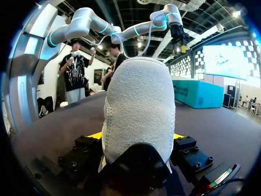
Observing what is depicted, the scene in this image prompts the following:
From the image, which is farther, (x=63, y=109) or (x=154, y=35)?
(x=154, y=35)

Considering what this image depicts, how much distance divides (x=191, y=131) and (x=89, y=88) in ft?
14.025

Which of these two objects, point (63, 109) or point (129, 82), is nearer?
point (129, 82)

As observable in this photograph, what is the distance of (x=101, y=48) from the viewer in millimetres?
4951

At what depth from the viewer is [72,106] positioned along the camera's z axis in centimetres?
32.3

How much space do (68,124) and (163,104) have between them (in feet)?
0.795

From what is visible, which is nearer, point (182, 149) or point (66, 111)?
point (182, 149)

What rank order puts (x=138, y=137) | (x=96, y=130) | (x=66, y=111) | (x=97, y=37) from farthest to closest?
(x=97, y=37), (x=66, y=111), (x=96, y=130), (x=138, y=137)

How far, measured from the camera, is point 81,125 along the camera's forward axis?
7.24 inches

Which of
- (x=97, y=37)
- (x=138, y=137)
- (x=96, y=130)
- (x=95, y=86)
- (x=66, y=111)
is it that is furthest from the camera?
(x=97, y=37)

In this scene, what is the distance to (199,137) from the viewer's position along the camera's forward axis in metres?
0.144

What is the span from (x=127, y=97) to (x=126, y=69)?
24 mm

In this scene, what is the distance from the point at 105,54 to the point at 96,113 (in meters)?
6.659

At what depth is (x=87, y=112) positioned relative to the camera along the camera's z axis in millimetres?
272

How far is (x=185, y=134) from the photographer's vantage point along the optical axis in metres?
0.166

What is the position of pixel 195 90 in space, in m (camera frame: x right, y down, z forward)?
(0.292, -0.047, 0.352)

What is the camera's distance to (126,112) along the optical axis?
0.199ft

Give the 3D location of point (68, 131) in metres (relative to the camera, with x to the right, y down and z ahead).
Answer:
(-0.160, 0.073, 0.146)

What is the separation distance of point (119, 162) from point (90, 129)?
161 mm

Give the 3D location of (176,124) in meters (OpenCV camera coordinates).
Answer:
(0.114, 0.068, 0.215)

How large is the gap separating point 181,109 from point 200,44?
22.395 feet

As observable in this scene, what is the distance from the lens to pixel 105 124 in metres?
0.064

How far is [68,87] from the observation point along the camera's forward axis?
3.550ft
